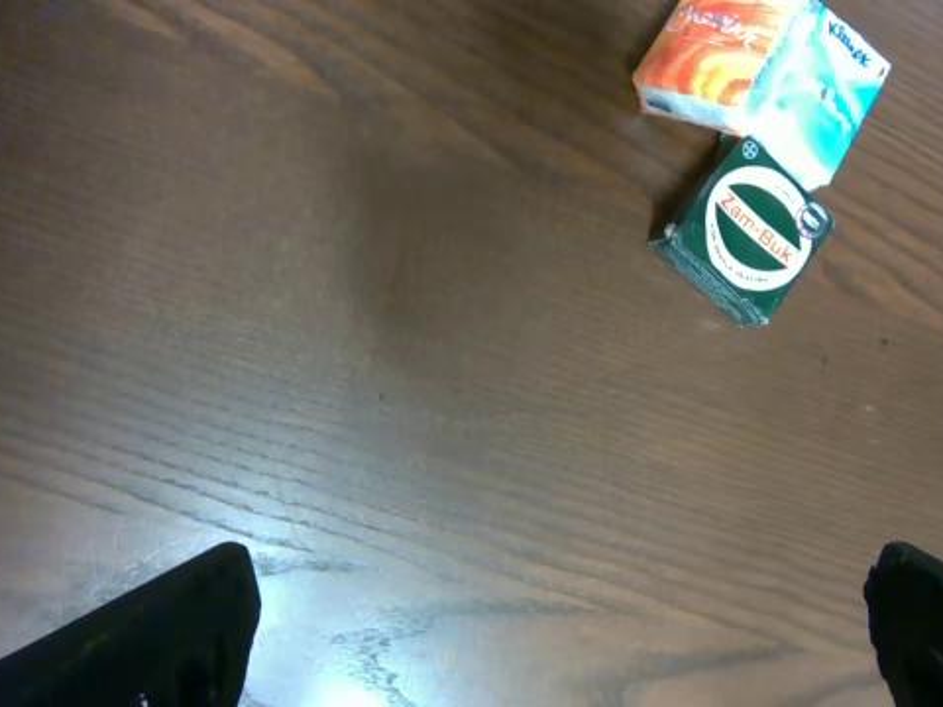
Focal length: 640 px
- Compared to 10 cm, is the packet at (741, 242) wider? Write 1 for yes and 0 for no.
- 0
- Along the viewing direction, how far away is the packet at (741, 242)?
- 28.4 cm
